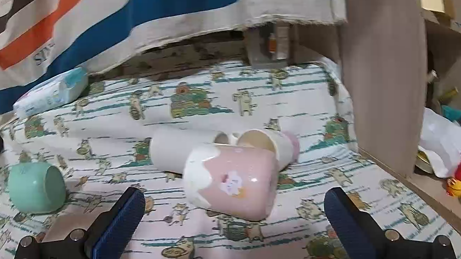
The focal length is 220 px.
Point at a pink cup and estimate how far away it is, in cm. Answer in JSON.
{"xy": [224, 178], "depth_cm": 21.4}
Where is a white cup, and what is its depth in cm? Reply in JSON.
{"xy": [172, 145], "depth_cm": 32.0}
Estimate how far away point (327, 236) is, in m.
0.196
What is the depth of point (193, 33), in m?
0.353
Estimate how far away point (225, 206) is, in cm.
21.6
